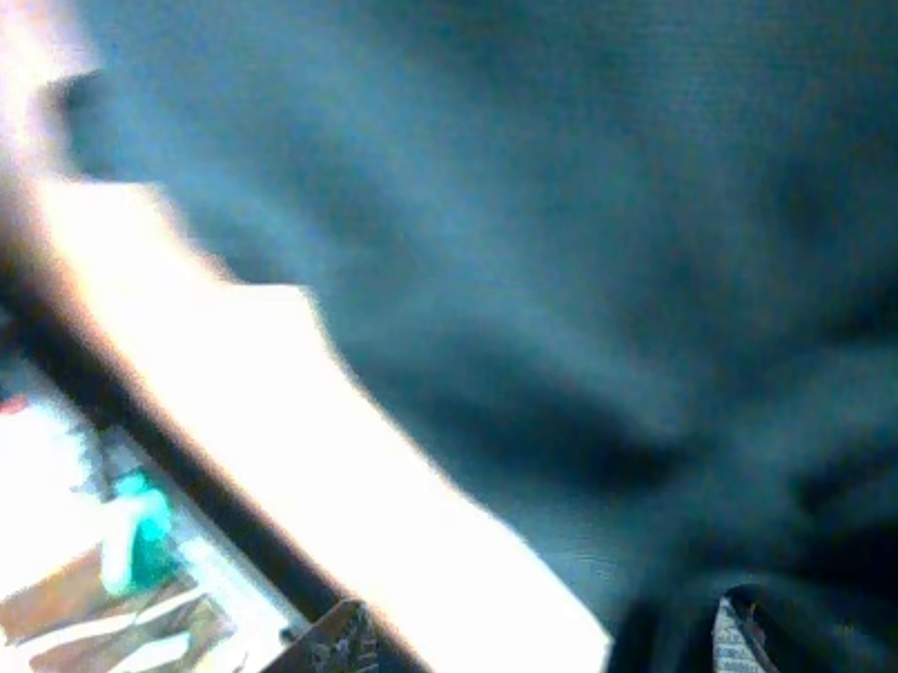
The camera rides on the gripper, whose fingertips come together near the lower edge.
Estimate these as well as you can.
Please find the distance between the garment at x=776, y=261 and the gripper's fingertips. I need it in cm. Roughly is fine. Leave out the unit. 6
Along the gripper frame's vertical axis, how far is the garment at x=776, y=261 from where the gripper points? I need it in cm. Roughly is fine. up by 5
